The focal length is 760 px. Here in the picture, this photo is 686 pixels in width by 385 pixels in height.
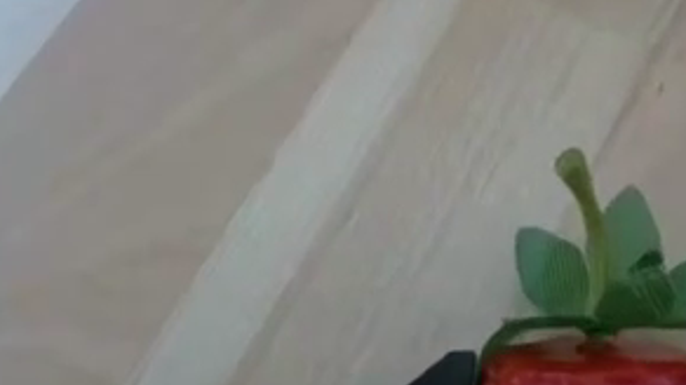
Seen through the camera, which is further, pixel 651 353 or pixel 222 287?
pixel 222 287

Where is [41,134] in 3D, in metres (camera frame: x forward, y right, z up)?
(0.135, -0.047, 0.009)

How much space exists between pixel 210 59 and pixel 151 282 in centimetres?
3.8

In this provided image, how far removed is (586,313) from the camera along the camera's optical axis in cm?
10.4

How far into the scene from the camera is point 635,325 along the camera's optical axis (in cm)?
9.4

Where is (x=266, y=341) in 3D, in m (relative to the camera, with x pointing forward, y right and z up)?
(0.114, -0.011, -0.022)

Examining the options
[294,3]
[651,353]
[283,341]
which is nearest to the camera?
[651,353]

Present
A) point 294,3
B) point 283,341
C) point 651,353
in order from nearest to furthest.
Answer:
point 651,353
point 283,341
point 294,3

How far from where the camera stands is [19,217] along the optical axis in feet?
0.427

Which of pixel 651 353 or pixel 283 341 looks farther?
pixel 283 341

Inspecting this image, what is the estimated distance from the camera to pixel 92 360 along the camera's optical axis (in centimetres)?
11.9

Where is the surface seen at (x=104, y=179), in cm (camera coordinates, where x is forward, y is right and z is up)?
(13.0, -3.6, 0.2)

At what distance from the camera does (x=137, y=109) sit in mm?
134

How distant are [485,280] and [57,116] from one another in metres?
0.074

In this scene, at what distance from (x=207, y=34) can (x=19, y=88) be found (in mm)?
31

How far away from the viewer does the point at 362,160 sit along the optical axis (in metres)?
0.122

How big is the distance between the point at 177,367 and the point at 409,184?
0.043 m

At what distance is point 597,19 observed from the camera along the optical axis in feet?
0.407

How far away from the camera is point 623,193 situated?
111 millimetres

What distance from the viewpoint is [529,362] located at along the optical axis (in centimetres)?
8.6

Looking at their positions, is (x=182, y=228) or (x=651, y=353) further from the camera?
(x=182, y=228)

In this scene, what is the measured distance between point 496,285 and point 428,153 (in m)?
0.024
